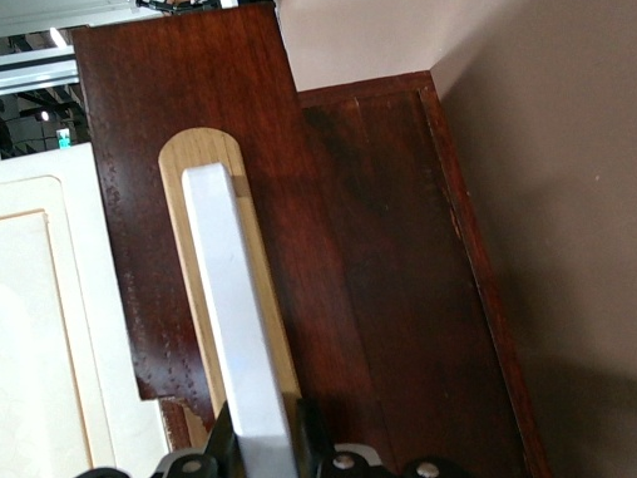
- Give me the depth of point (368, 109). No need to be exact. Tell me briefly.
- From the lens, point (368, 109) is about 30 centimetres away.
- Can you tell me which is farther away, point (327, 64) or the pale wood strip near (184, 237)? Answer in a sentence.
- When point (327, 64) and the pale wood strip near (184, 237) are compared by camera distance, the farther is point (327, 64).
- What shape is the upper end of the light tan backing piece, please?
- Its upper end is rounded.
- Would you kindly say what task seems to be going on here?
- Possibly opening a drawer or cabinet
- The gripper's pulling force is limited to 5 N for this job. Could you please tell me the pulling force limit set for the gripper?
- 5 N
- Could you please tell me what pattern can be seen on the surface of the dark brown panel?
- Wood grain
